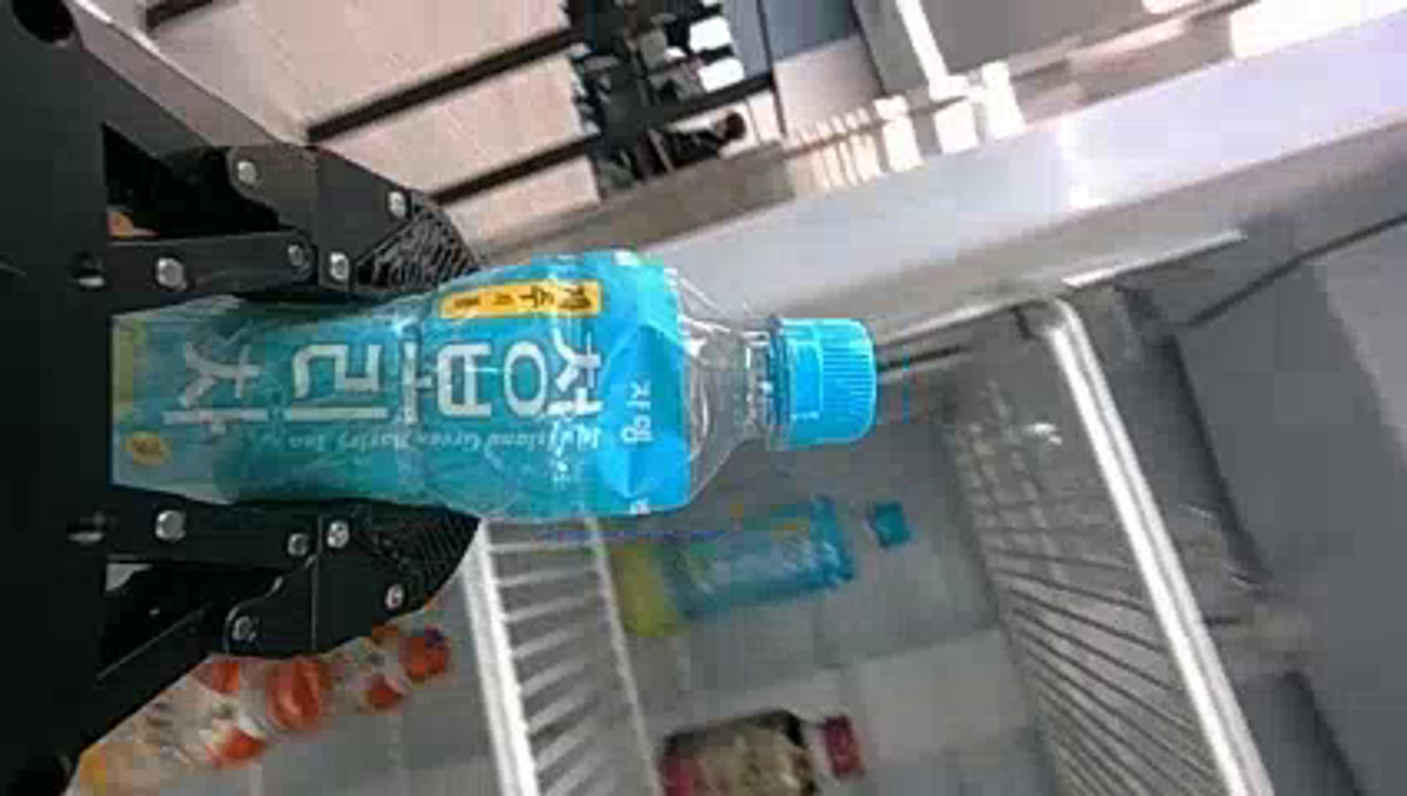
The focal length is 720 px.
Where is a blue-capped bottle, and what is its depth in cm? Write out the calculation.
Location: (549, 389)
Endpoints: (486, 274), (501, 515)
Apparent size = √((501 - 486)² + (515 - 274)²) = 241 px
True size ≈ 5.1 cm
Distance from the camera = focal length × true size / apparent size = 720 × 5.1 / 241 = 15.2 cm
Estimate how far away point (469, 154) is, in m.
1.952
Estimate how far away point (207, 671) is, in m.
0.389
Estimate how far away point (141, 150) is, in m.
0.105
